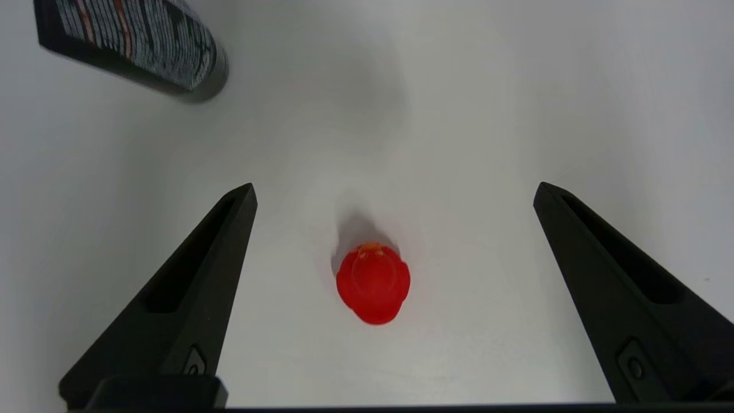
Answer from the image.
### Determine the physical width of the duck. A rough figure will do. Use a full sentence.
The physical width of the duck comes out to 48 mm.

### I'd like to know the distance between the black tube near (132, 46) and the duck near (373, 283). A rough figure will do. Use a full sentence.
The direct distance between the black tube and the duck works out to 158 mm.

